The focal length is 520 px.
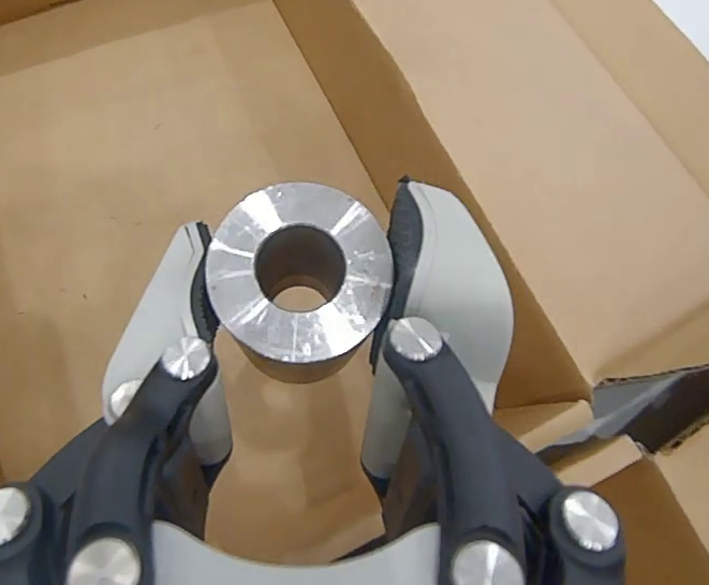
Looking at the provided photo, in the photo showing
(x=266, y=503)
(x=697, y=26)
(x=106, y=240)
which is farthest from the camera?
(x=697, y=26)

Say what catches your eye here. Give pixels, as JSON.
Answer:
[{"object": "silver metal bushing", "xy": [299, 274]}]

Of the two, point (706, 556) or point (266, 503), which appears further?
point (266, 503)

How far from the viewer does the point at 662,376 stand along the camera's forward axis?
0.555 ft

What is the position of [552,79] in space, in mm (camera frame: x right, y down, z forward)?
(110, -118, 278)

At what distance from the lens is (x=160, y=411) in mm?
80

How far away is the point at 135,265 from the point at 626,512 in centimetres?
22.6

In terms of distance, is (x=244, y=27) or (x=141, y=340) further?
(x=244, y=27)

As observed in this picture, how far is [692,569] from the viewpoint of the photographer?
6.97 inches

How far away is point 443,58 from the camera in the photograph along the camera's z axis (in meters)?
0.227

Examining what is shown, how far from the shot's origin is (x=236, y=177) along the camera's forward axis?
0.842ft

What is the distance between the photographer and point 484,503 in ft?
0.229

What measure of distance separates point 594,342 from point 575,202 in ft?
0.223

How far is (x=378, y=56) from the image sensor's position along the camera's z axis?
21.8cm

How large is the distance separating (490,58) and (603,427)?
178 mm

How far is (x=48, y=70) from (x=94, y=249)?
0.116 meters

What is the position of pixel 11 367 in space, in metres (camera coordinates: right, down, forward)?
(-0.152, 0.034, 0.218)

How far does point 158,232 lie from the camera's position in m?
0.244
